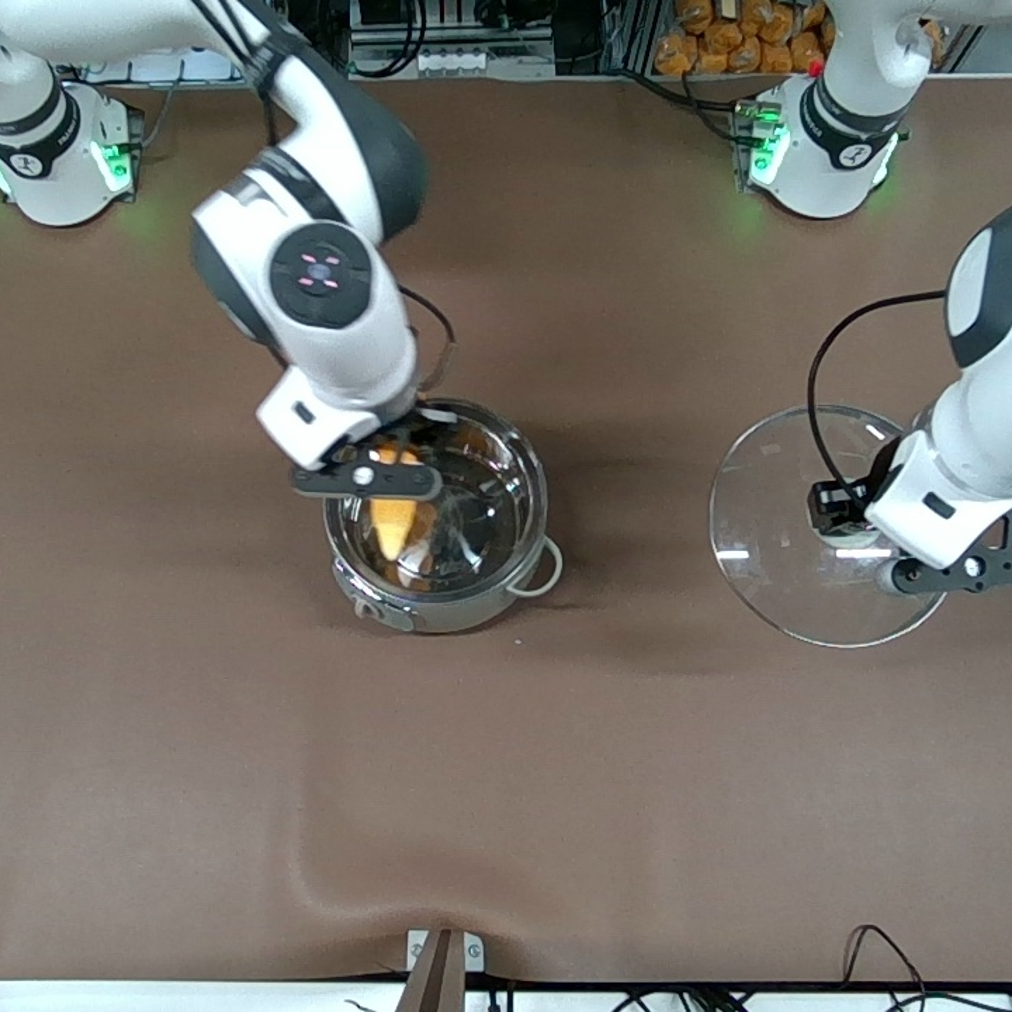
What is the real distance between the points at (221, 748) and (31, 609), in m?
0.288
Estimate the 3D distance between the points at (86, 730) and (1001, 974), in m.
1.000
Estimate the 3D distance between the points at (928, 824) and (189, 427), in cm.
96.4
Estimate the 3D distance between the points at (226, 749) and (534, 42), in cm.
187.0
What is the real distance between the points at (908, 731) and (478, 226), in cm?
81.4
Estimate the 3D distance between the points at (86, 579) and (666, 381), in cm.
75.7
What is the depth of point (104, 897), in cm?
98.6
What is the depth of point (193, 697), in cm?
105.7
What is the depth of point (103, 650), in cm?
107.9
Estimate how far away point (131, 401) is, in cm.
118.7
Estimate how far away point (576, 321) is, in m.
1.211
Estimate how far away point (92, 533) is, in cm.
112.6
